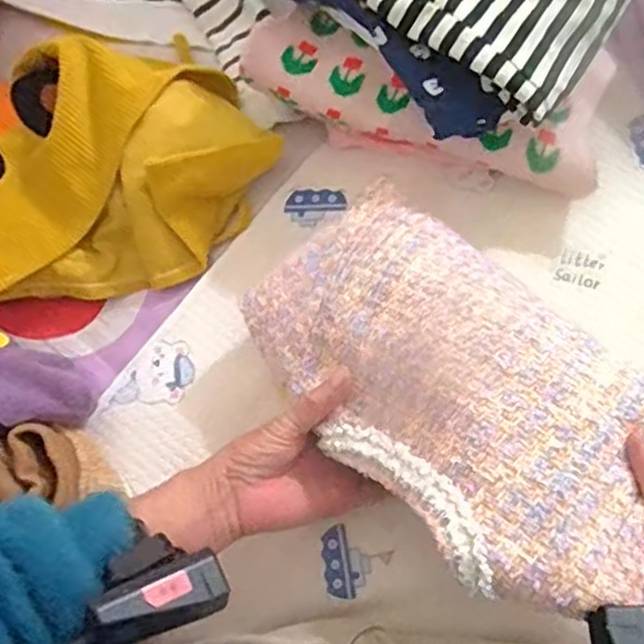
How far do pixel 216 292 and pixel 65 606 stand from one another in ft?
0.886

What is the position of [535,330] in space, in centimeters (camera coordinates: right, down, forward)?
(12.7, 0.5, 39.4)

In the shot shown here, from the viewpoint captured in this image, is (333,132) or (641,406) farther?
(333,132)

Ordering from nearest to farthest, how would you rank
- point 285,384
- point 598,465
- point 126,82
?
1. point 598,465
2. point 285,384
3. point 126,82

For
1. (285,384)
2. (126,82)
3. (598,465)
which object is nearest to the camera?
(598,465)

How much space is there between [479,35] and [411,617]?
0.397 meters

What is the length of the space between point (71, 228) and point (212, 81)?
0.157m

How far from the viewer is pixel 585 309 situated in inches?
20.46

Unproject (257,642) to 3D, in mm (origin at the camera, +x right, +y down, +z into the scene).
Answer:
(-37, 197, 430)

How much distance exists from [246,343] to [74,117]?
0.207 meters

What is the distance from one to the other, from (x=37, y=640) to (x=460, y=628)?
0.259 m

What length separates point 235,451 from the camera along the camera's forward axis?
45.2 cm

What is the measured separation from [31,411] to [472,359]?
0.301 m

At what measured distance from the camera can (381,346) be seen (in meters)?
0.439

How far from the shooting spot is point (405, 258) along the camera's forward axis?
454 mm

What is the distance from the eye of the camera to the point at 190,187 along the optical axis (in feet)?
1.806

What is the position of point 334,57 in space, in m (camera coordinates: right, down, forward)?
(0.013, -0.199, 0.537)

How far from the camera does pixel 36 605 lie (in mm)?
365

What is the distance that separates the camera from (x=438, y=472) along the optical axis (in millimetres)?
381

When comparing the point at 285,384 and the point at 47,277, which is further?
the point at 47,277

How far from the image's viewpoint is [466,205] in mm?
571

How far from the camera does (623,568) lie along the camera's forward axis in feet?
1.116
